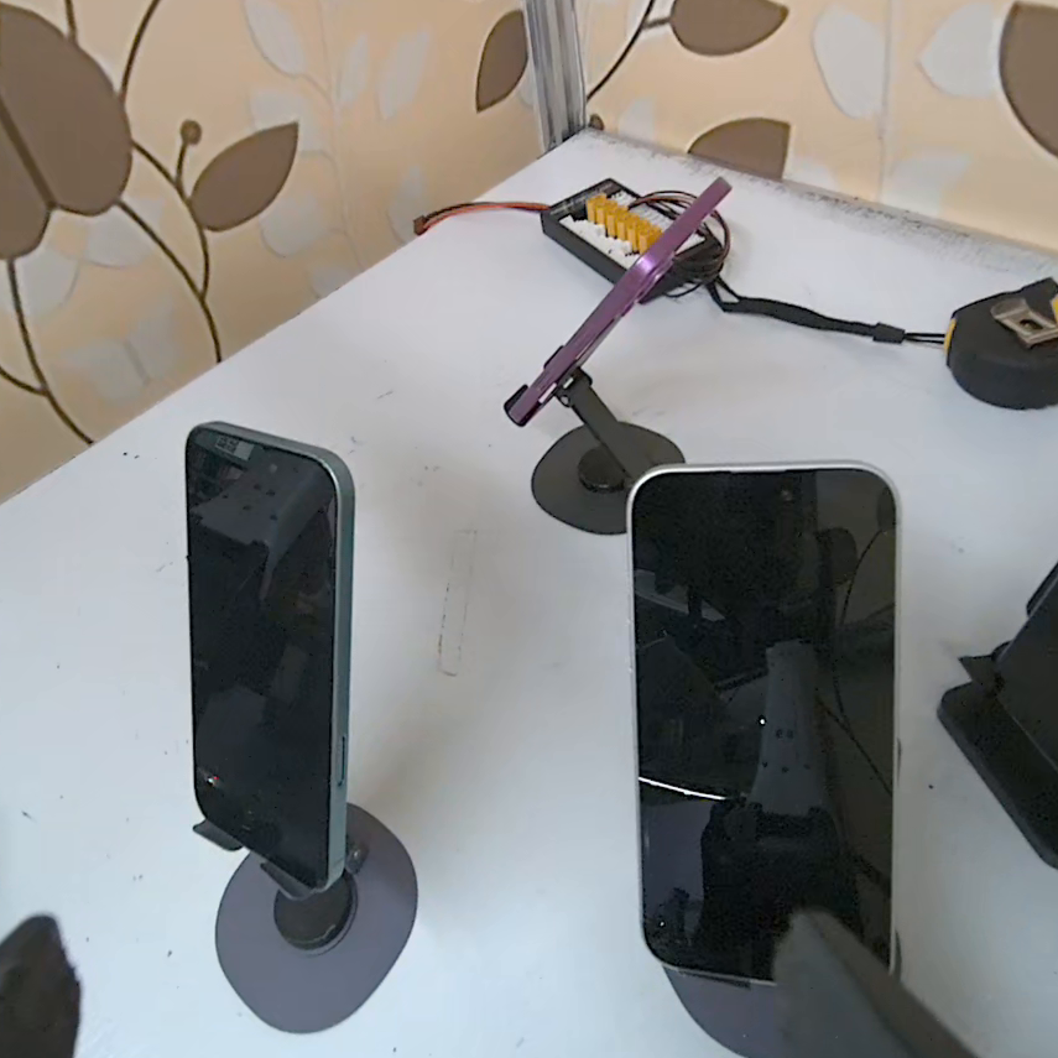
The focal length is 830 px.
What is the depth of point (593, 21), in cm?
75.8
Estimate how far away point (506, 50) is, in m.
0.79
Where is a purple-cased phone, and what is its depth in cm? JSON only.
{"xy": [632, 287], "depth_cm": 33.7}
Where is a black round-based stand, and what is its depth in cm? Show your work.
Position in the image: (311, 953)
Edges: (224, 972), (416, 880)
Apparent span = √((416 - 224)² + (972 - 880)²) = 213 px
True span ≈ 8.5 cm
Depth = focal length · true span / apparent span = 830 · 8.5 / 213 = 33.1 cm
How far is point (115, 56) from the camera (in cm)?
58.6
